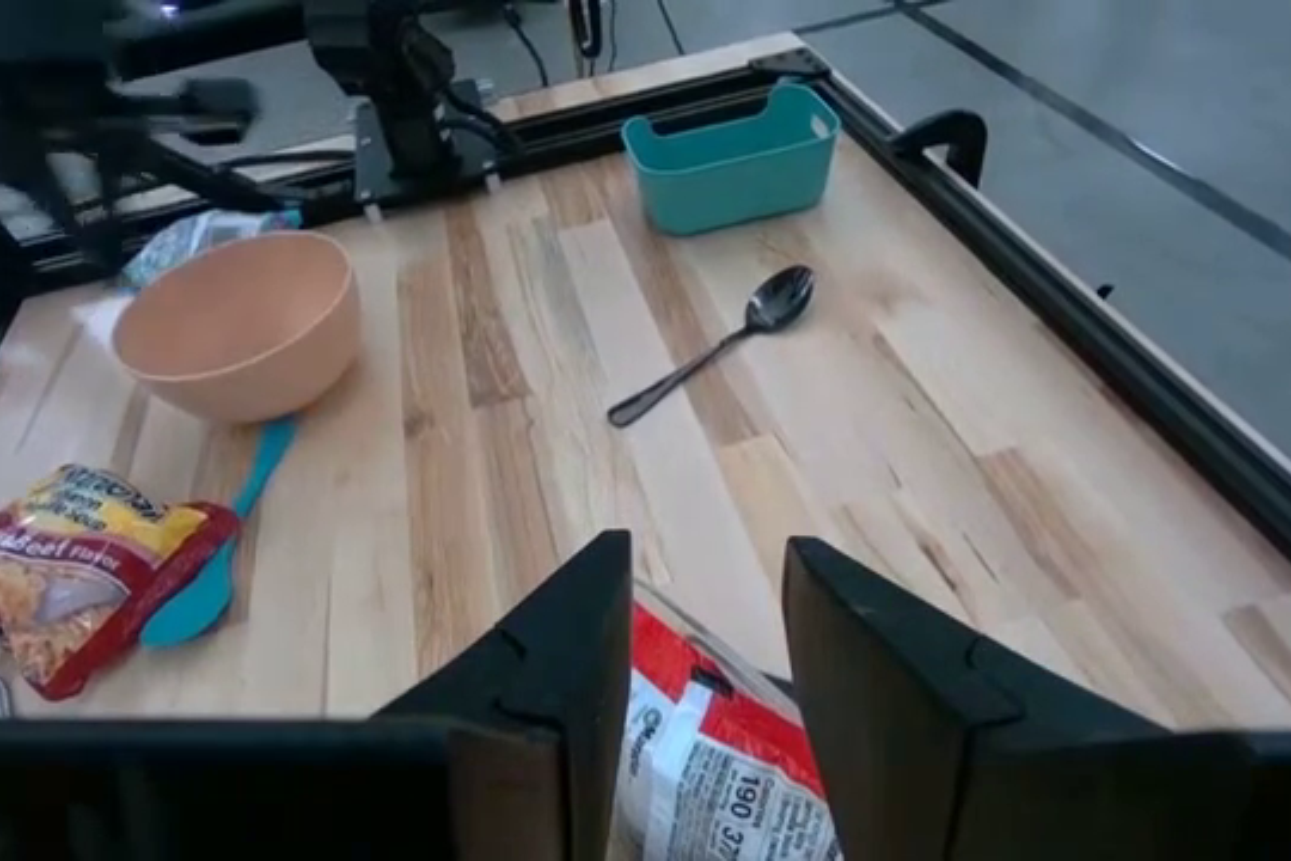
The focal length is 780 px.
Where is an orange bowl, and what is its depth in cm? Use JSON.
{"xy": [237, 336], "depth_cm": 54.1}
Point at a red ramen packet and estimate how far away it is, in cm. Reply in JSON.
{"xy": [82, 553], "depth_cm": 38.7}
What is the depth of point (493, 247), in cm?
62.3
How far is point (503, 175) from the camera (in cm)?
69.1
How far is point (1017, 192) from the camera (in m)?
2.099
